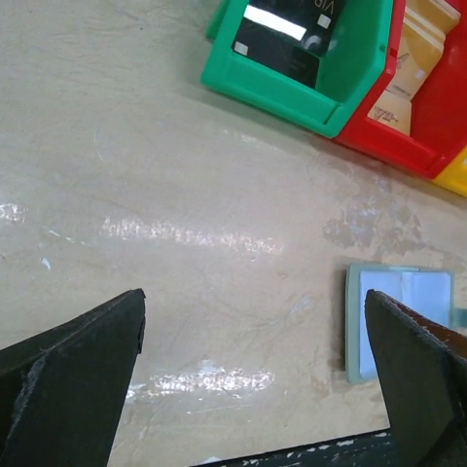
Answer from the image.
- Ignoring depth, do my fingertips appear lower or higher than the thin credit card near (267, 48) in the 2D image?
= lower
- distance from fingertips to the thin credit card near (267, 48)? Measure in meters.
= 0.255
